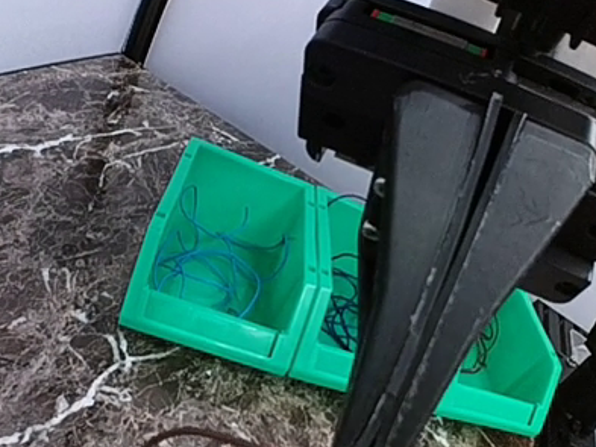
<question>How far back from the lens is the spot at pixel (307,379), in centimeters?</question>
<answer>Its depth is about 35.2 cm.</answer>
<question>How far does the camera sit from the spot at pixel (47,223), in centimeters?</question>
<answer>I'd say 39.8 cm.</answer>
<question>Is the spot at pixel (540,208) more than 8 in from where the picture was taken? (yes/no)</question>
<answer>No.</answer>
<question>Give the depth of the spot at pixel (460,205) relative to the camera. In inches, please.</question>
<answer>Roughly 3.9 in from the viewpoint.</answer>
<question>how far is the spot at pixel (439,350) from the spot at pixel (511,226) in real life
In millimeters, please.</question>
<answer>Straight line: 28 mm.</answer>
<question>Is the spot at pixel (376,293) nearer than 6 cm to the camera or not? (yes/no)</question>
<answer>No.</answer>
